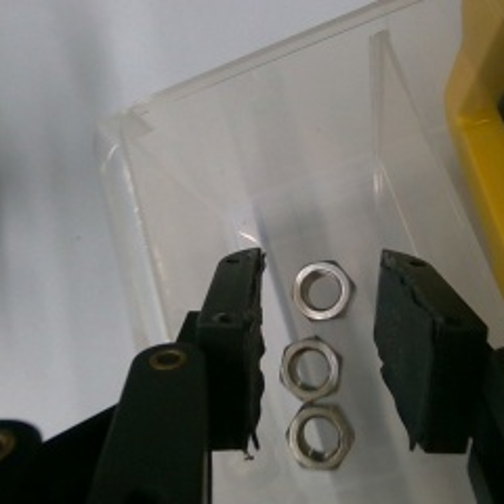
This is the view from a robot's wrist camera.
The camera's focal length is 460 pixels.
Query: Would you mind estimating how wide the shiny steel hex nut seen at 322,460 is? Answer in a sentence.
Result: I'd put it at 0.022 m.
